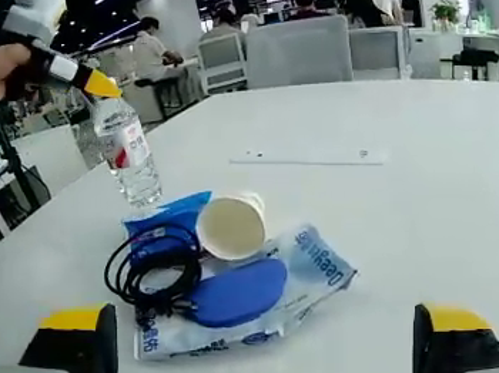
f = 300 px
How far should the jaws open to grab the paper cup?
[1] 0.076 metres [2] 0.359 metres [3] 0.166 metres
[1] 0.076 metres
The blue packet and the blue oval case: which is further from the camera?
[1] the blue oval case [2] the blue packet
[2] the blue packet
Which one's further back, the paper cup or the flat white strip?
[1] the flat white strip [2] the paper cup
[1] the flat white strip
